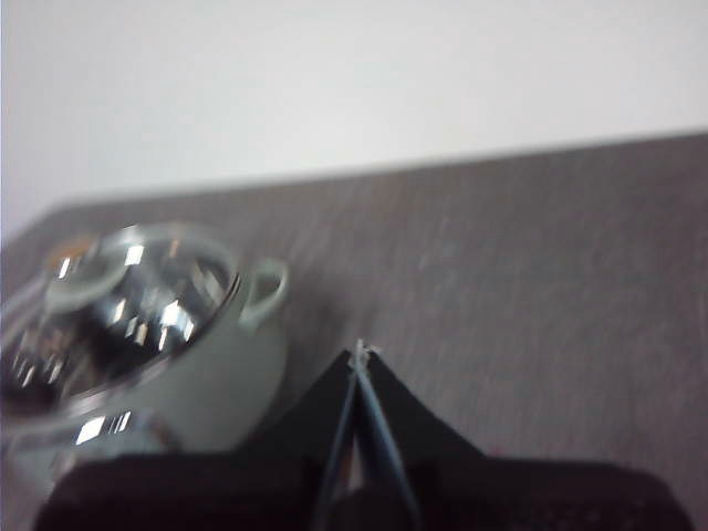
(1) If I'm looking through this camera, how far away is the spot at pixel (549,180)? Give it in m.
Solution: 0.669 m
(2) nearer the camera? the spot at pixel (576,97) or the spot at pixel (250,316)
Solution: the spot at pixel (250,316)
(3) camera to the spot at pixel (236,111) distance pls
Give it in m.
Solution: 0.825 m
